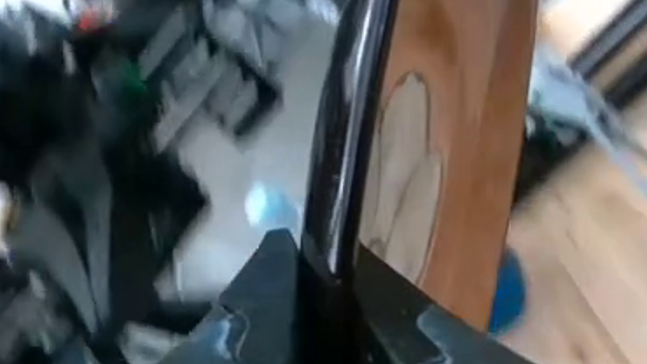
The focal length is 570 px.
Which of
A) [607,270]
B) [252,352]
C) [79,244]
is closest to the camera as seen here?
[252,352]

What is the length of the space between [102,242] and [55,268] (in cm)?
3.0

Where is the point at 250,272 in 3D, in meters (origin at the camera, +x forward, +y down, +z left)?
(0.080, 0.013, 0.010)

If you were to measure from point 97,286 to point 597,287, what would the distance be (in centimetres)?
43.7

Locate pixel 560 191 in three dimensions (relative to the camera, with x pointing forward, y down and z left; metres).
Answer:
(0.576, 0.008, -0.226)

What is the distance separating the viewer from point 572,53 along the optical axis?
595mm

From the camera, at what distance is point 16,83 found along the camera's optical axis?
22.5 cm

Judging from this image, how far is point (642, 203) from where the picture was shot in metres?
0.508

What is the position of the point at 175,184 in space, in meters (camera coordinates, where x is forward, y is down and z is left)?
(0.246, 0.001, 0.066)

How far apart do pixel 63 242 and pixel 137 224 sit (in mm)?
33

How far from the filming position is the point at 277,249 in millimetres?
89

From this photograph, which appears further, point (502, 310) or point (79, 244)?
point (502, 310)

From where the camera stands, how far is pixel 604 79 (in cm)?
55.7

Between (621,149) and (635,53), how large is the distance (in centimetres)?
8.9

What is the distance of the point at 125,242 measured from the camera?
230 millimetres

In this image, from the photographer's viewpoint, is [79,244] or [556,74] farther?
[556,74]

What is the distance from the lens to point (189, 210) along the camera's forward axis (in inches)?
9.80

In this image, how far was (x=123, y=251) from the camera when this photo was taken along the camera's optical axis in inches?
9.05

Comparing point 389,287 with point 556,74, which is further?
point 556,74

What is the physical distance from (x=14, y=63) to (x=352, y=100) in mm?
197

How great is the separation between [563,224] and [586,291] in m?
0.067

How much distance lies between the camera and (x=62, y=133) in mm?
232

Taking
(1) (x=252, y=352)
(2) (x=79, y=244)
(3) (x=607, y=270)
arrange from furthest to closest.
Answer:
1. (3) (x=607, y=270)
2. (2) (x=79, y=244)
3. (1) (x=252, y=352)
